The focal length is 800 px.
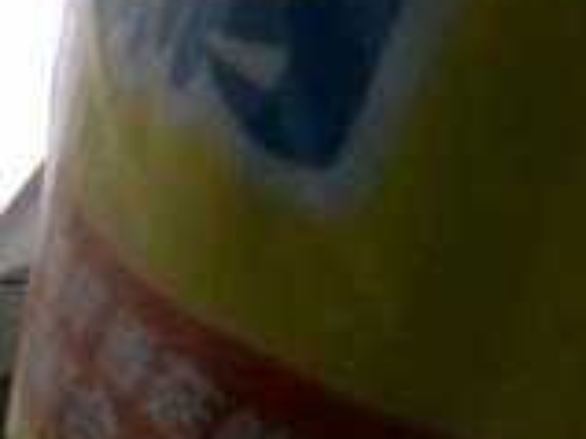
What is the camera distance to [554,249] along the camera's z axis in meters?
0.050

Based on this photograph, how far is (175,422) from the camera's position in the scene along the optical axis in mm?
55

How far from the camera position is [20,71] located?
17.36 inches

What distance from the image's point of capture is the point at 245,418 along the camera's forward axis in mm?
54

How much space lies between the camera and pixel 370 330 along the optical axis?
0.051 metres

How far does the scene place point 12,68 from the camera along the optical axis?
16.83 inches

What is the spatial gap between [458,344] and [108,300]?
23mm

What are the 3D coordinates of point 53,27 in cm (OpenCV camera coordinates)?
(-13.5, -10.9, 44.4)

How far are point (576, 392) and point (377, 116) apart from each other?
0.068ft

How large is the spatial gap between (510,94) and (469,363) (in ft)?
0.053

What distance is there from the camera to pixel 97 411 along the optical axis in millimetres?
58

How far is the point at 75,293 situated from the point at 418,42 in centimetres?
2.9

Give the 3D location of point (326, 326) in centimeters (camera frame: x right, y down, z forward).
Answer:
(0.2, 0.7, 5.2)

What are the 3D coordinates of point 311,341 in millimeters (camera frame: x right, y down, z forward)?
(1, 8, 52)

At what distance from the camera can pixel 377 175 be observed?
0.163 ft

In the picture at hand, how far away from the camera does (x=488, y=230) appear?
0.050 metres
